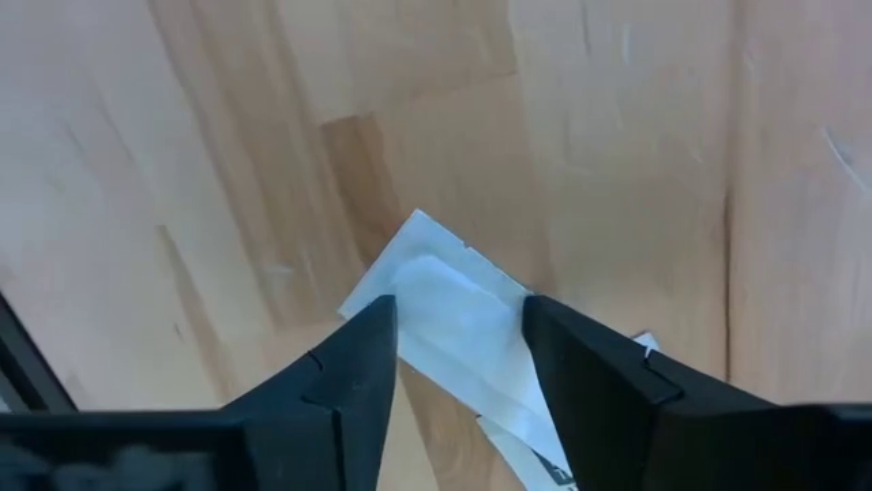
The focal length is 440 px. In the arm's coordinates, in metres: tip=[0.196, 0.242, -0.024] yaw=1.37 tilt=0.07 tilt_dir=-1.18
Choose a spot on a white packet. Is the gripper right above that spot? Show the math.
White packet: pixel (450, 321)
Going straight down, the gripper lands at: (476, 318)
Offset right in the image ≈ -0.005 m
Offset up in the image ≈ 0.011 m
Image right, in the arm's axes = (cos(yaw), sin(yaw)) = (cos(1.37), sin(1.37)) = (0.199, 0.980)
Image up, in the arm's axes = (-sin(yaw), cos(yaw)) = (-0.980, 0.199)
Move = offset right × image right + offset up × image up = -0.005 × (0.199, 0.980) + 0.011 × (-0.980, 0.199) = (-0.012, -0.003) m
New position = tip + move = (0.196, 0.242) + (-0.012, -0.003) = (0.184, 0.239) m
Length of the move = √((-0.012)² + (-0.003)²) = 0.012 m
Lined up (within 0.02 m)? 0.012 < 0.02, so yes
